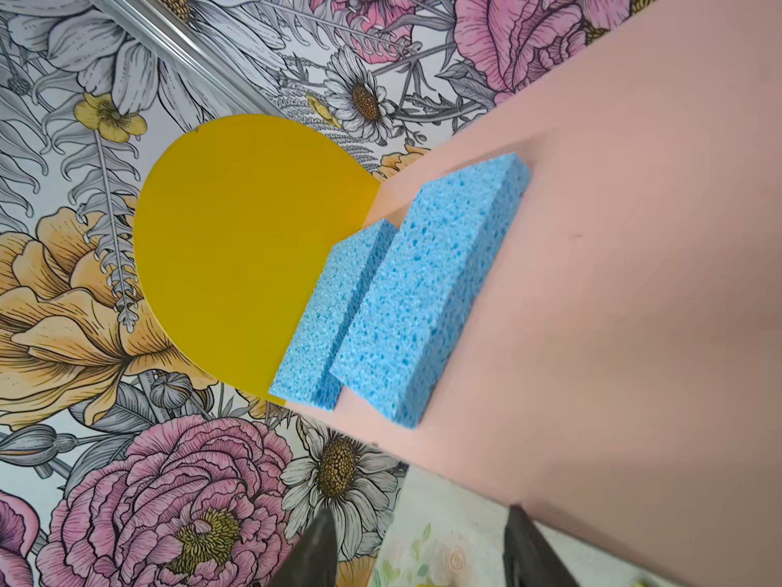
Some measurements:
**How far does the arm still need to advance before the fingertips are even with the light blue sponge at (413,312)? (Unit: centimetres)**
7.9 cm.

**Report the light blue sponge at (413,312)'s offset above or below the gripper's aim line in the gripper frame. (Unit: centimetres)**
2.4 cm up.

